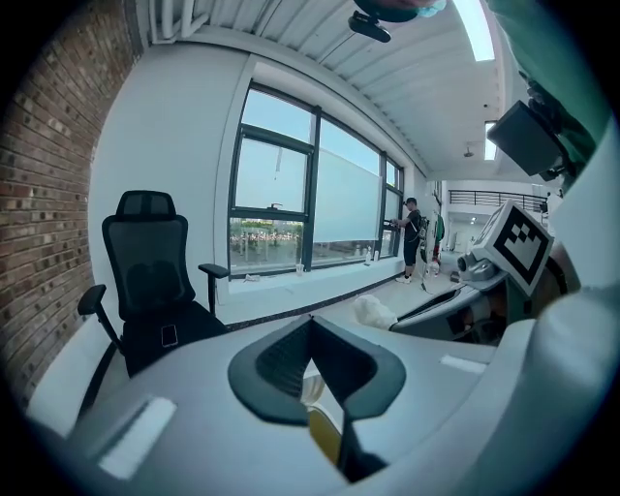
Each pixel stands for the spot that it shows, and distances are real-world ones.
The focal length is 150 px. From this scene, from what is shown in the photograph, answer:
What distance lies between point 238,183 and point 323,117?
59.39 inches

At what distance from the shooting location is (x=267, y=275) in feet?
5.069

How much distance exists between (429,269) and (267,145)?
354.6cm

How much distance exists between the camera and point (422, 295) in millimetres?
1978

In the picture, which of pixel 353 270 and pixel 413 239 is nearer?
pixel 353 270

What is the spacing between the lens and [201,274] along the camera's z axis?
928 millimetres

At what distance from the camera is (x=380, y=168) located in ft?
8.278

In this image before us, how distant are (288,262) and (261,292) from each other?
57.4 cm

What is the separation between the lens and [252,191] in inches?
52.68

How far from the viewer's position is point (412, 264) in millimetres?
2478

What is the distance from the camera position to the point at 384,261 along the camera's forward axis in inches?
105.08

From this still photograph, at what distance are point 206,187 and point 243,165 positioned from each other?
0.532 m

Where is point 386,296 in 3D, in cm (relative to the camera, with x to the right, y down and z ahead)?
(115.3, 77.2, 201.6)

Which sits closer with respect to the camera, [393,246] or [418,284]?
[418,284]

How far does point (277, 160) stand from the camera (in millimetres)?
1420

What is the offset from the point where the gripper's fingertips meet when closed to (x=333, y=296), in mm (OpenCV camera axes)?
(286, 587, 1666)

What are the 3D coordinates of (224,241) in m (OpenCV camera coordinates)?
(-0.651, -0.036, 1.006)

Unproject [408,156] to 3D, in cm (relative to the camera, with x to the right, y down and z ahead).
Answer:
(215.1, -198.7, 254.9)

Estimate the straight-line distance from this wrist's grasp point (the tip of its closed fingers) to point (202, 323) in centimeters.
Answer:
83.6

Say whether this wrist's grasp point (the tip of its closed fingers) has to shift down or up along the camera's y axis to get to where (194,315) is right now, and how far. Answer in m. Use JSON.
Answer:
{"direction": "down", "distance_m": 0.336}

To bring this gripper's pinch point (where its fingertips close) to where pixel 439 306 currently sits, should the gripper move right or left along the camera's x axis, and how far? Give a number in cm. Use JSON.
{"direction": "right", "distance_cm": 11.4}

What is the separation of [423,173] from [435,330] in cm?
481.0

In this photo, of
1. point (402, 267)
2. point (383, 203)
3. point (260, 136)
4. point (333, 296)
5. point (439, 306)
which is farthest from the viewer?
point (402, 267)

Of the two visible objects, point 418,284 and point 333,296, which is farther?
point 418,284

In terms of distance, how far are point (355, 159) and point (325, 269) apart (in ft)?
5.944

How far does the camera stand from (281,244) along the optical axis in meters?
1.642

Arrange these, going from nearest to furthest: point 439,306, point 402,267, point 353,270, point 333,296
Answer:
point 439,306 → point 333,296 → point 353,270 → point 402,267
